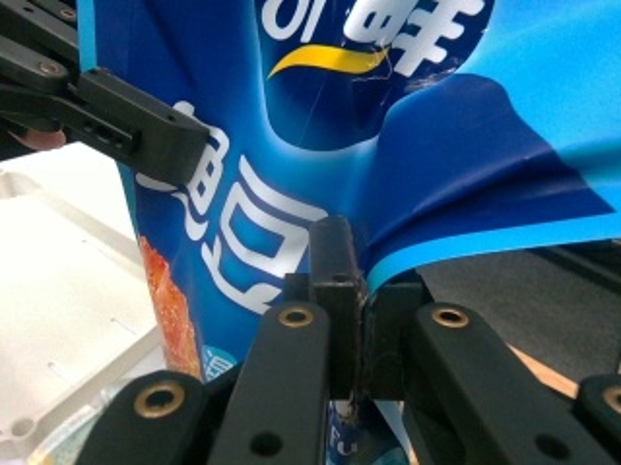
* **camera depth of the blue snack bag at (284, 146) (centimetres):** 10
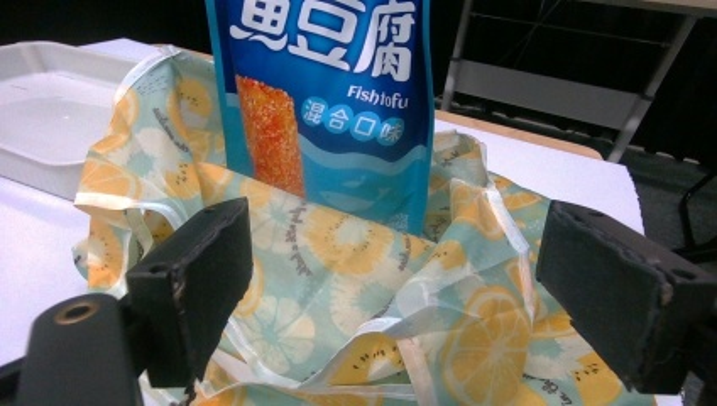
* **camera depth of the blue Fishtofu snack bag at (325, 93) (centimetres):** 20
